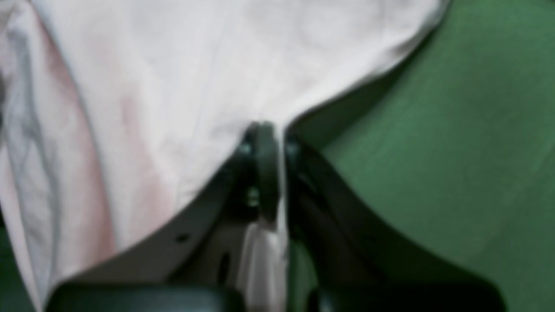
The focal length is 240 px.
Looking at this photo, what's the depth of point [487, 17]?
9.8 centimetres
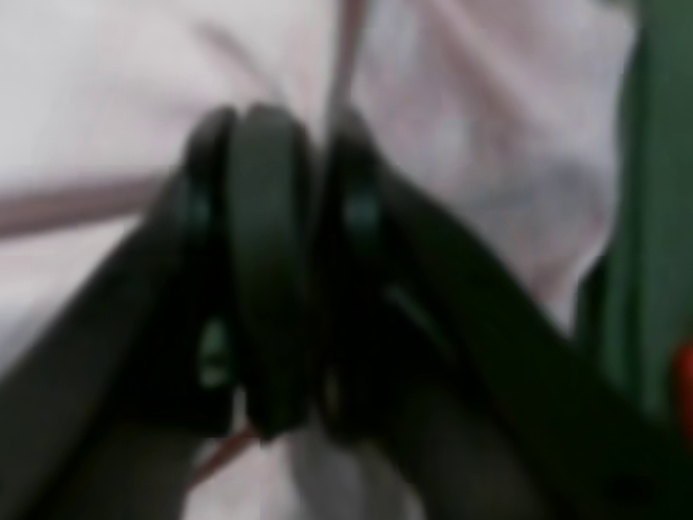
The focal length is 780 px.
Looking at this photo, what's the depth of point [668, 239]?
15.2 centimetres
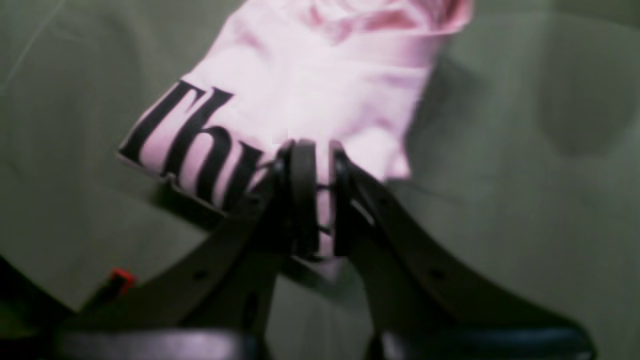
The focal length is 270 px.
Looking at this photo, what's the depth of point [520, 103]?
23.0 centimetres
